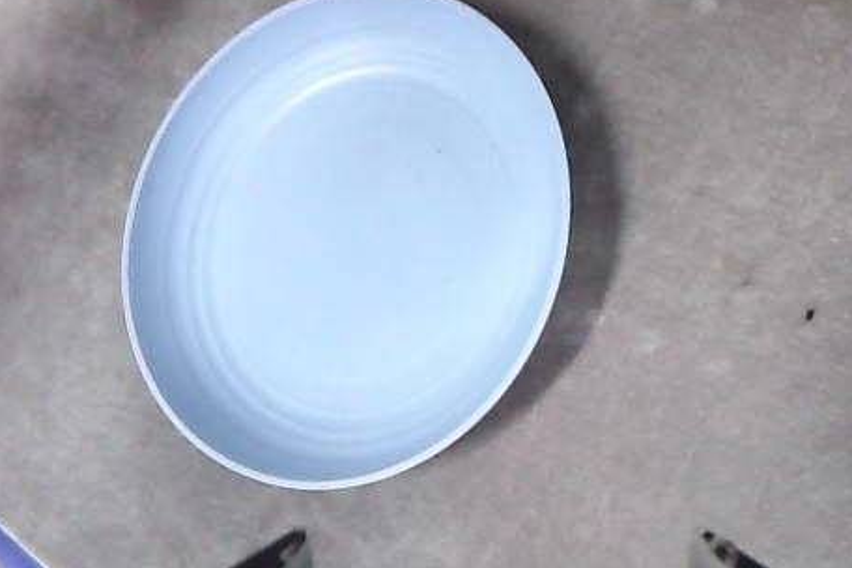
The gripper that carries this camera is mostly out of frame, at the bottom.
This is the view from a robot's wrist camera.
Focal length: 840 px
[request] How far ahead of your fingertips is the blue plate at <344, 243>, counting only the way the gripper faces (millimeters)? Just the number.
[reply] 236
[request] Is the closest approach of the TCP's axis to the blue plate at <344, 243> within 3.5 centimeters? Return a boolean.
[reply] false
